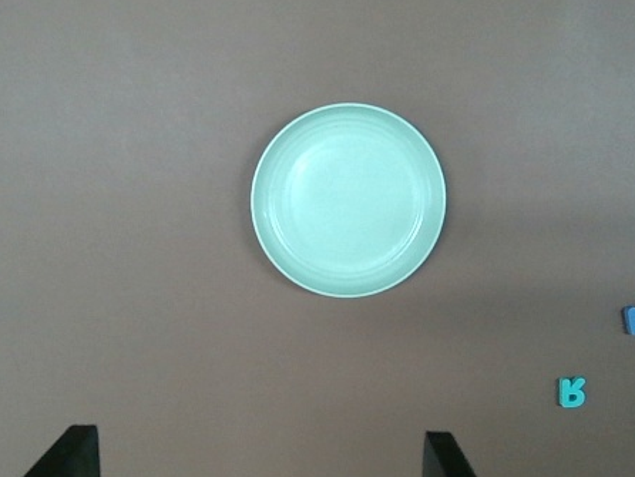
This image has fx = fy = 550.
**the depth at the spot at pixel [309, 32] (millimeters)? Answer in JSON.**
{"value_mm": 572}

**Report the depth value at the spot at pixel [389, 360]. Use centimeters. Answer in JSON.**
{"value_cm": 61.9}

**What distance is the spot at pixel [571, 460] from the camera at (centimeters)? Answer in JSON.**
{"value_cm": 63.9}

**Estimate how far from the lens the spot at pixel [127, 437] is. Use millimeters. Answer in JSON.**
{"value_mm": 625}

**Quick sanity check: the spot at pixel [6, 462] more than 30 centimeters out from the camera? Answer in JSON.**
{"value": true}

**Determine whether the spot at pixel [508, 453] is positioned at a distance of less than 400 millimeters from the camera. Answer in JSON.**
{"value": false}

